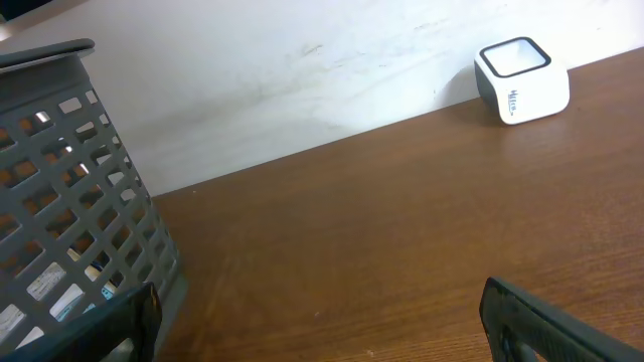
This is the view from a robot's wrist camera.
Q1. Tell me the distance between the camera and the basket wall located at <69, 201>. In metres, please.
A1. 0.262

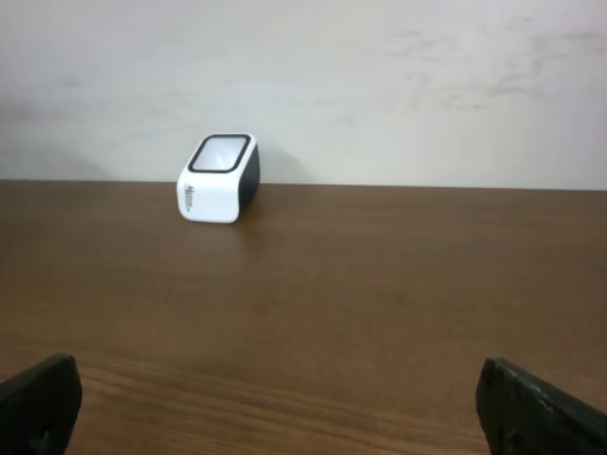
Q2. Tell me the distance between the camera and pixel <85, 199>. In metres, please.
A2. 0.662

